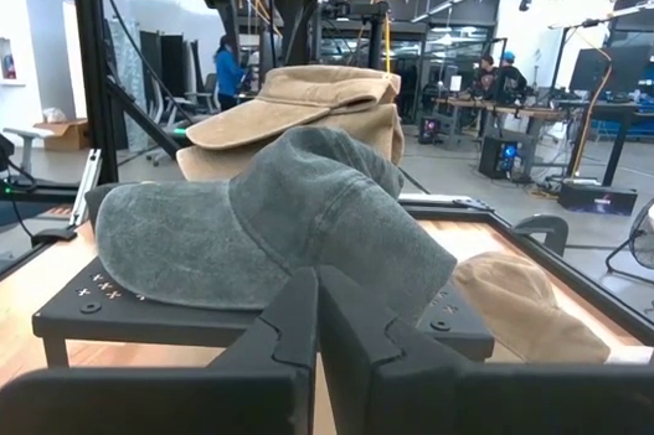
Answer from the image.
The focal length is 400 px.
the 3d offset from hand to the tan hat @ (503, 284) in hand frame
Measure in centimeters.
20.8 cm to the right, 14.7 cm down and 24.9 cm forward in the gripper frame.
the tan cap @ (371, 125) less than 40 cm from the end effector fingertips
yes
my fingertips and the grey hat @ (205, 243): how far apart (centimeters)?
It's 11.5 cm.
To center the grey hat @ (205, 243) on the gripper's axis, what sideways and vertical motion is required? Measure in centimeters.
Aligning the claw with the grey hat @ (205, 243) in gripper coordinates takes 5.1 cm to the left and 3.3 cm down.
